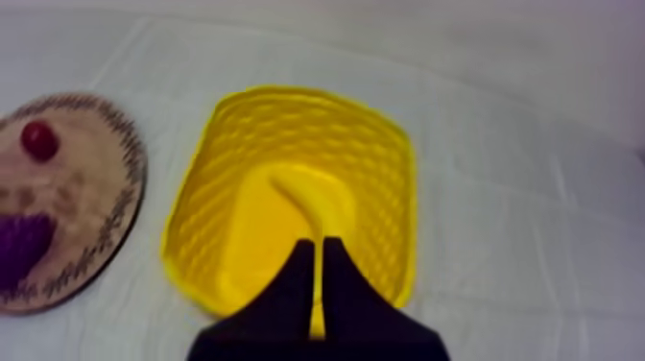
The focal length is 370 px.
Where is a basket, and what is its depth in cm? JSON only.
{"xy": [300, 175], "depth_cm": 40.2}
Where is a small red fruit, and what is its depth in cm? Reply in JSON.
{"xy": [38, 138], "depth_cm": 33.1}
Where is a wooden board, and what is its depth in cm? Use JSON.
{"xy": [83, 187], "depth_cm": 34.3}
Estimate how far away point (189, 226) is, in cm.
27.7
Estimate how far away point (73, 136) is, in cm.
37.5
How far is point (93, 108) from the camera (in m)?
0.396
